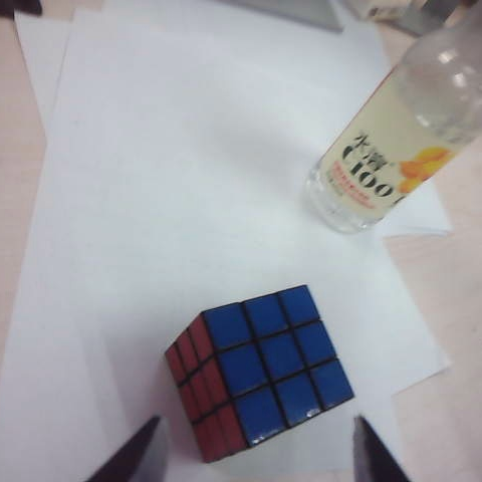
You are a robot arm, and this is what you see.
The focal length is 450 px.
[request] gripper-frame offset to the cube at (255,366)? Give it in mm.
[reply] Move the gripper 11 mm left, 58 mm down and 76 mm forward.
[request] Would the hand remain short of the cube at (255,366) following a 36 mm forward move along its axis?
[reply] yes
